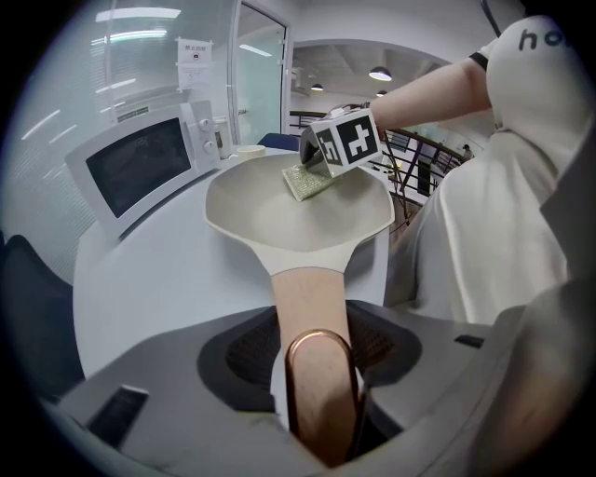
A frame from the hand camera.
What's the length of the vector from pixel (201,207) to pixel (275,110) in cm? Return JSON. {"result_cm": 205.3}
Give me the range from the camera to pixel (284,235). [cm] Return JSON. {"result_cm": 25.5}
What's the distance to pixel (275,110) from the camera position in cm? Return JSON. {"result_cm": 152.8}
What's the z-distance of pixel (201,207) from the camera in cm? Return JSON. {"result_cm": 30.1}
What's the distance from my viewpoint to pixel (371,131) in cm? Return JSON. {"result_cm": 14.9}
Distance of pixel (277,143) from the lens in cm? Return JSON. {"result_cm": 73.3}
